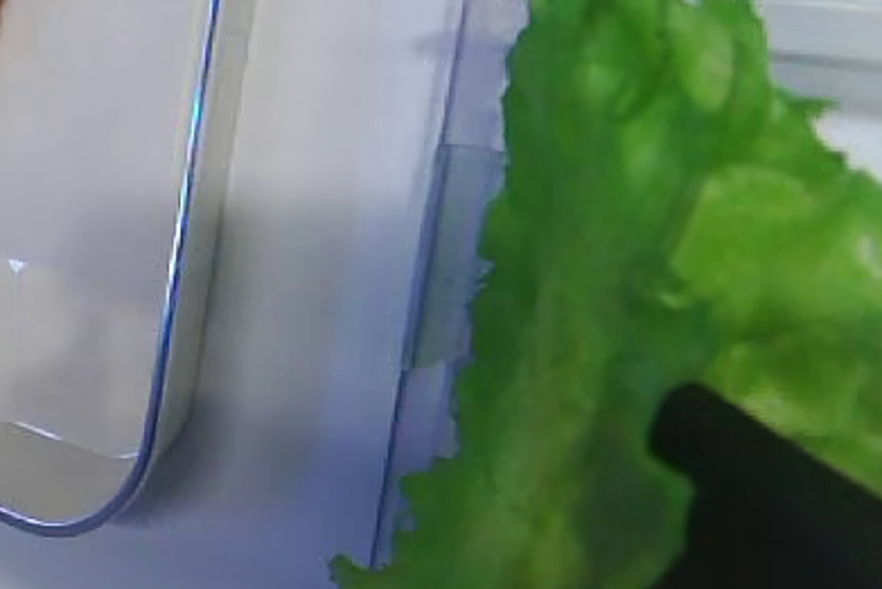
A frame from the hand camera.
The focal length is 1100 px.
distance camera the lettuce located at 668,141
A) 0.171 m
B) 0.112 m
B)
So is the lettuce located at 668,141 left of the fingers, or right of them?
A) right
B) left
A)
Does the hand have to go higher or lower in its camera image to point at the lettuce located at 668,141?
A) up
B) down
A)
